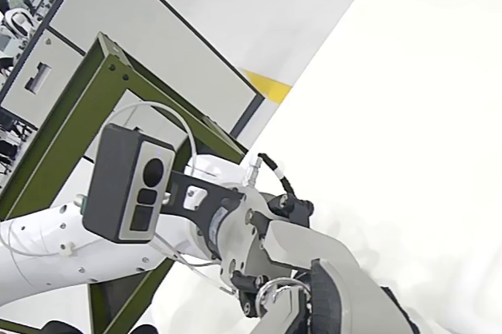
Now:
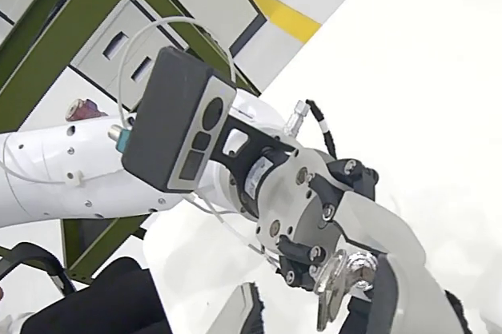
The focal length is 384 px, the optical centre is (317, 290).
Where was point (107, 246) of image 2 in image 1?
[130, 317]
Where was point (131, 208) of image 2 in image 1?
[119, 269]
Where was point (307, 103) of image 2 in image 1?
[259, 156]
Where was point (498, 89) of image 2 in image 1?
[440, 116]
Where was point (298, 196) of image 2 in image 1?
[246, 234]
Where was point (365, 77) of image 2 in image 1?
[327, 128]
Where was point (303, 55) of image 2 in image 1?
[275, 119]
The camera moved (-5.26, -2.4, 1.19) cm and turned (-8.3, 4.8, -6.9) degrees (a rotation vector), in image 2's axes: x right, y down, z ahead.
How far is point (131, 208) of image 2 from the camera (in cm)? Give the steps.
In image 1: (119, 269)
Lens distortion: small
Corrected for the turn = (119, 269) rotated by (8.3, -4.8, 6.9) degrees = (79, 182)
Shift in x = 79 − 131 = -52 px
Pixels from centre = 79 − 317 = -238 px
Depth = (focal length × move right − pixels from centre × move ahead) ÷ shift = (384 × (-5.26) − (-238) × 1.19) ÷ (-52) = (-2019.84 − (-283.22)) ÷ (-52) = -1736.62 ÷ (-52) = 33.4 cm
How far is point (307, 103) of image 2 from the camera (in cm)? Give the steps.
In image 1: (259, 156)
Lens distortion: small
Corrected for the turn = (259, 156) rotated by (8.3, -4.8, 6.9) degrees = (242, 78)
Shift in x = 242 − 307 = -65 px
Pixels from centre = 242 − 317 = -75 px
Depth = (focal length × move right − pixels from centre × move ahead) ÷ shift = (384 × (-5.26) − (-75) × 1.19) ÷ (-65) = (-2019.84 − (-89.25)) ÷ (-65) = -1930.59 ÷ (-65) = 29.7 cm
